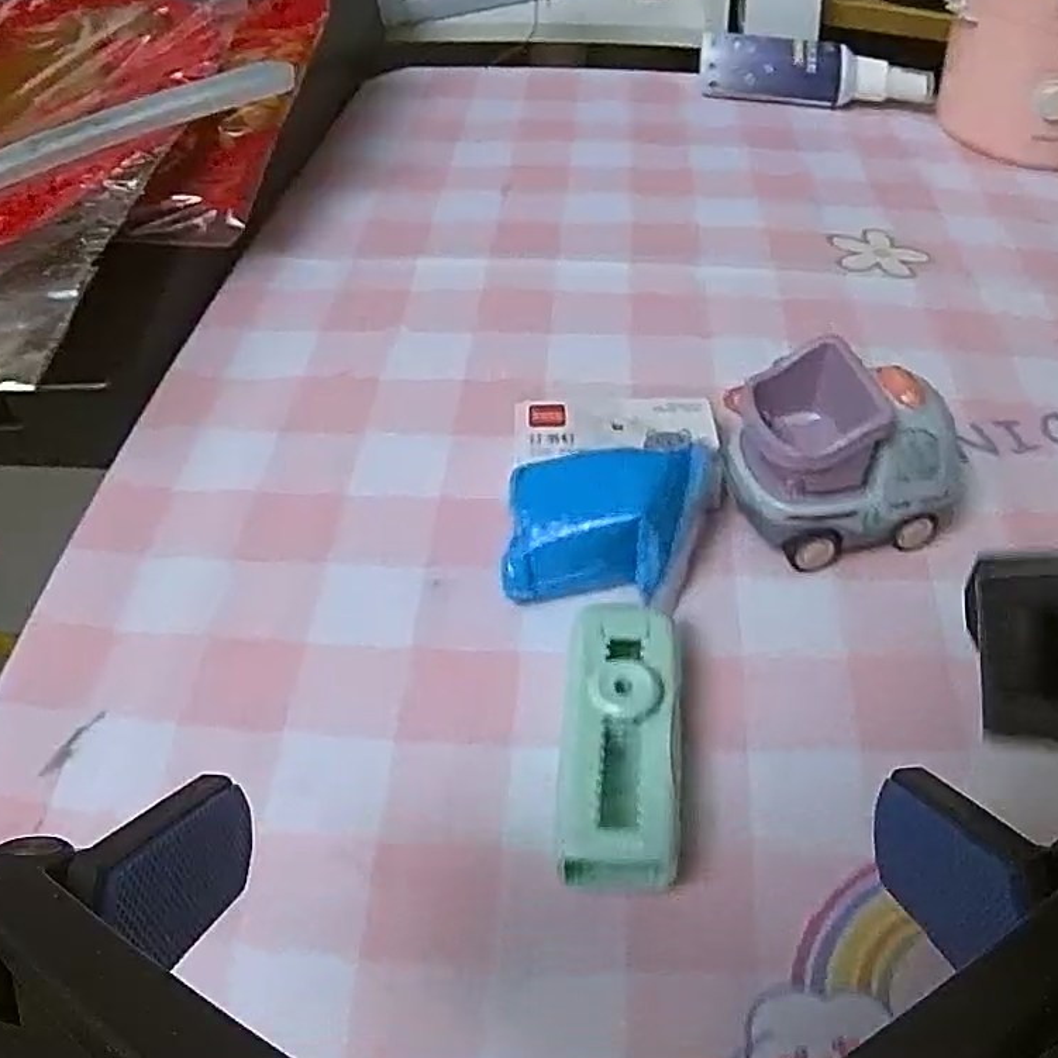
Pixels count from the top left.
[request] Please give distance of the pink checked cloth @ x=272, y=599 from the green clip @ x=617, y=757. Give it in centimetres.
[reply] 10.1 cm
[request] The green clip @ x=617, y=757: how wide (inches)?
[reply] 0.9 in
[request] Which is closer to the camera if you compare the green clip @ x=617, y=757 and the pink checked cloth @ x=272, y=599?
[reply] the green clip
